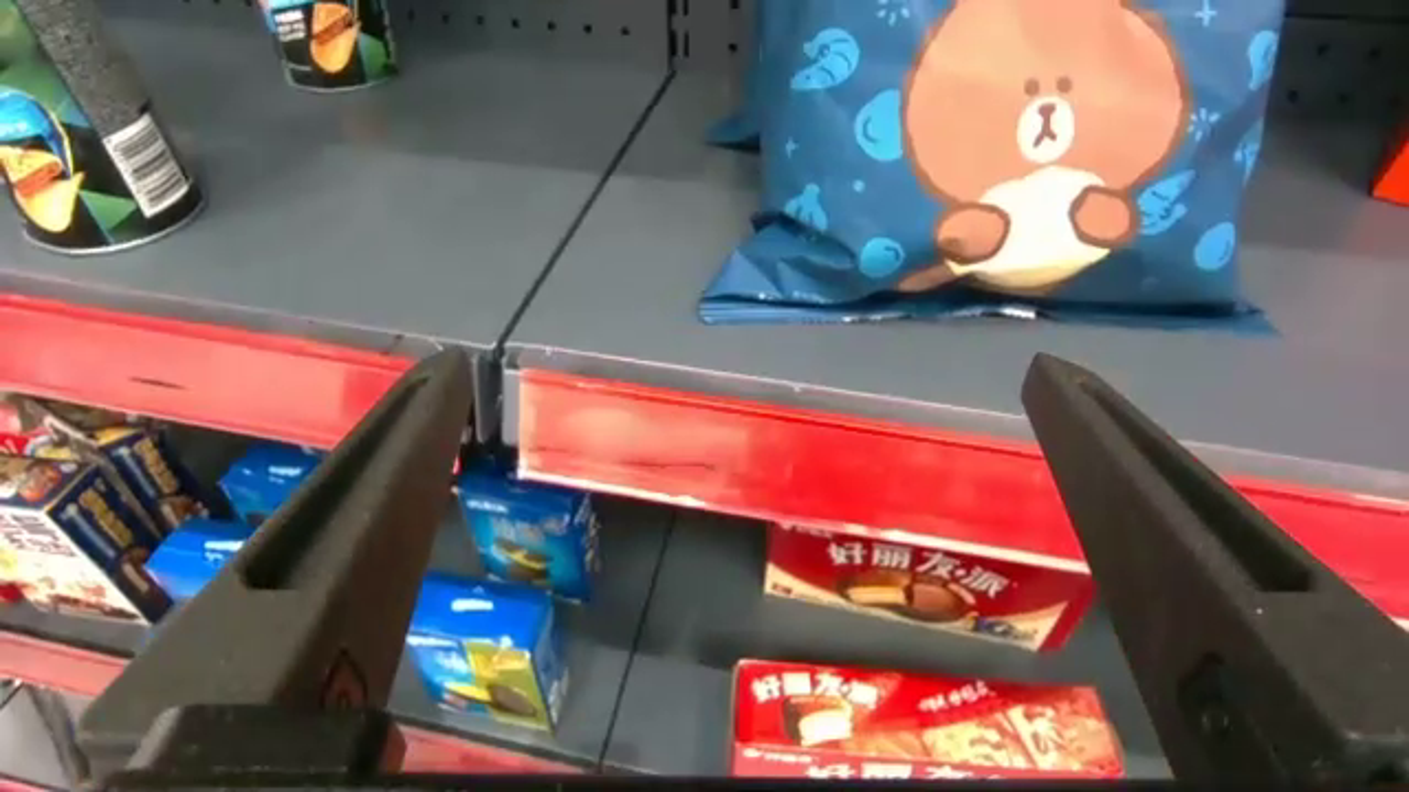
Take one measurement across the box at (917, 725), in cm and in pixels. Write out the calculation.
Real size ≈ 24.8 cm
Opposite edges: (734, 717), (1115, 734)
Apparent size = sqrt((1115 - 734)^2 + (734 - 717)^2) = 381 px
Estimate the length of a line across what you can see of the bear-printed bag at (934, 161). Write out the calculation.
Real size ≈ 16.7 cm
Opposite edges: (762, 161), (1253, 161)
Apparent size = 1253 - 762 = 491 px
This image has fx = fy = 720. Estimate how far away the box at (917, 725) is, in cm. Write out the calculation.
Distance = focal length * real size / apparent size = 720 * 24.8 / 381 = 46.9 cm
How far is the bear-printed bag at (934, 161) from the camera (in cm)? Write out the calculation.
Distance = focal length * real size / apparent size = 720 * 16.7 / 491 = 24.5 cm
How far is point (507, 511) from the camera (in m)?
0.571
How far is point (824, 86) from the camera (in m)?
0.244
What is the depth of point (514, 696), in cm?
52.6
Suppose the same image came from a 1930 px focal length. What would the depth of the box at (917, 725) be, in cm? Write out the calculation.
Distance = focal length * real size / apparent size = 1930 * 24.8 / 381 = 125.6 cm
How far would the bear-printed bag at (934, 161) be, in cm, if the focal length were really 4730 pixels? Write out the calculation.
Distance = focal length * real size / apparent size = 4730 * 16.7 / 491 = 160.9 cm
